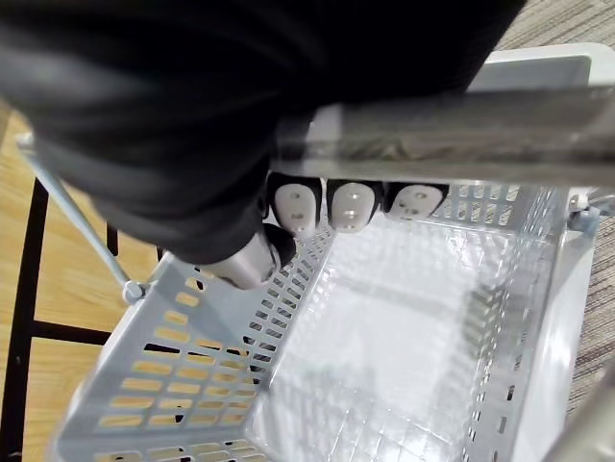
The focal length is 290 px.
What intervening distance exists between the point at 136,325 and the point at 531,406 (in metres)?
0.234

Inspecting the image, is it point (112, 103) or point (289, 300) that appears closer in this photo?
point (112, 103)

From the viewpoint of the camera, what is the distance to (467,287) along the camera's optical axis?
30.9 centimetres

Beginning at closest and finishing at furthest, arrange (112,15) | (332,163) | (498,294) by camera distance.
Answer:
1. (112,15)
2. (332,163)
3. (498,294)

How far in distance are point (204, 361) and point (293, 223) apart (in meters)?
0.215

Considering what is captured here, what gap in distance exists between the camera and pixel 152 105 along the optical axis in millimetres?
46

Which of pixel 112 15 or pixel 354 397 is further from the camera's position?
pixel 354 397

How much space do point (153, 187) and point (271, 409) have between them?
0.347 meters

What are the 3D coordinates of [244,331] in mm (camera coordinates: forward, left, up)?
(301, 57, -93)

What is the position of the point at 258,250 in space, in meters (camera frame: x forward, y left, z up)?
(0.094, 0.013, -0.003)

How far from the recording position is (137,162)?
0.052m

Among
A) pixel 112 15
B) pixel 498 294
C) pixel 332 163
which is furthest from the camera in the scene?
pixel 498 294

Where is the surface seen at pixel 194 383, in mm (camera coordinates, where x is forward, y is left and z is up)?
(258, 94, -126)

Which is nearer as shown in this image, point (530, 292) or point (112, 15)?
point (112, 15)

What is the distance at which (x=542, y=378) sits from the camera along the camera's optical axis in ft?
0.432

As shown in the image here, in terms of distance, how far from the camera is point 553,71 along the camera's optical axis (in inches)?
6.60

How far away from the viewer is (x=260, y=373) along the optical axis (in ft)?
1.109

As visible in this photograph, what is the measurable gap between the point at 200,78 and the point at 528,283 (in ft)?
0.997

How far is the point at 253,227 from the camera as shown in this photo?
3.27 inches

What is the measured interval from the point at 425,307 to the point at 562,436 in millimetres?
226

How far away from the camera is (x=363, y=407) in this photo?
30.0cm

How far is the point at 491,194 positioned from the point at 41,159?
1.127ft

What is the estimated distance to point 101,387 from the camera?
19.6 cm
